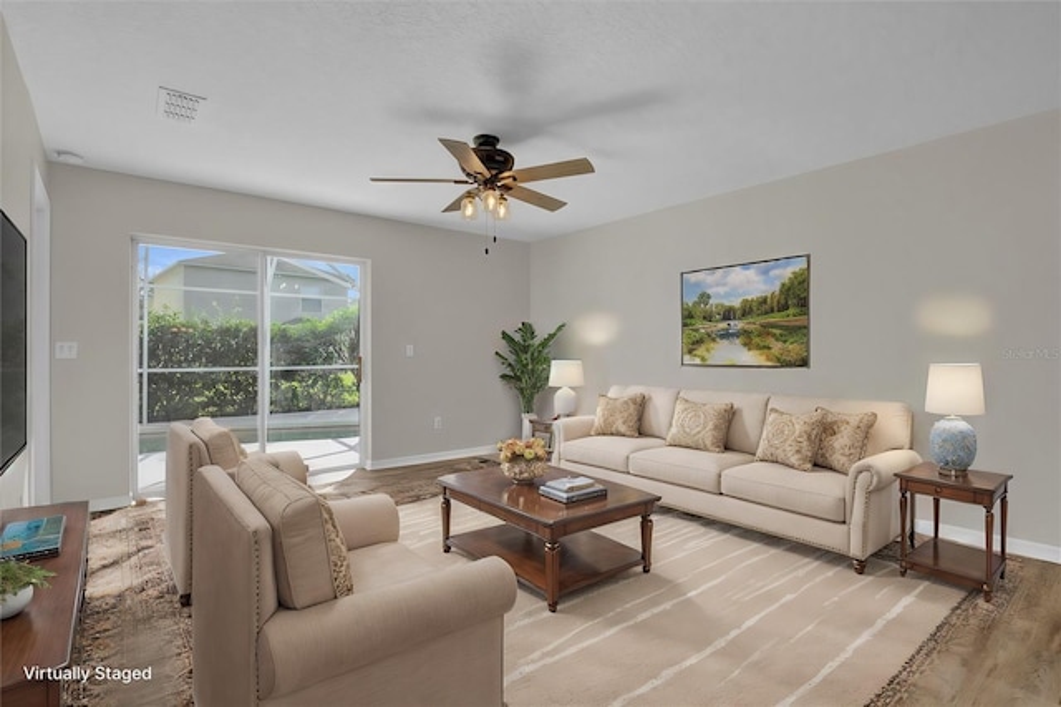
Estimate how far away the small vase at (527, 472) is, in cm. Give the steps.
Edges: (500, 466), (547, 468)
Actual size ≈ 28.7 cm
Size in the image = sqrt((547 - 500)^2 + (468 - 466)^2) = 47 px
Focal length ≈ 550 px
Distance from the camera = focal length * actual size / size in the image = 550 * 28.7 / 47 = 335.9 cm
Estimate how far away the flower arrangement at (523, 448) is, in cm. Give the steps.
Edges: (498, 451), (547, 449)
Actual size ≈ 29.7 cm
Size in the image = sqrt((547 - 498)^2 + (451 - 449)^2) = 49 px
Distance from the camera = focal length * actual size / size in the image = 550 * 29.7 / 49 = 333.4 cm
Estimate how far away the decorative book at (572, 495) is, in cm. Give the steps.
Edges: (538, 492), (607, 492)
Actual size ≈ 38.1 cm
Size in the image = 607 - 538 = 69 px
Distance from the camera = focal length * actual size / size in the image = 550 * 38.1 / 69 = 303.7 cm
